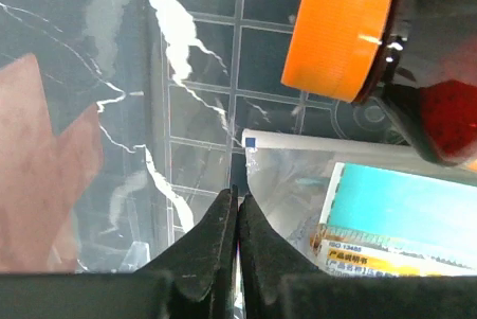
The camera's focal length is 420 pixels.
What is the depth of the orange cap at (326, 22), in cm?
7.7
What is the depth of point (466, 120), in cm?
7.6
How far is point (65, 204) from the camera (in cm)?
17.5
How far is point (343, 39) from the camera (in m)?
0.08
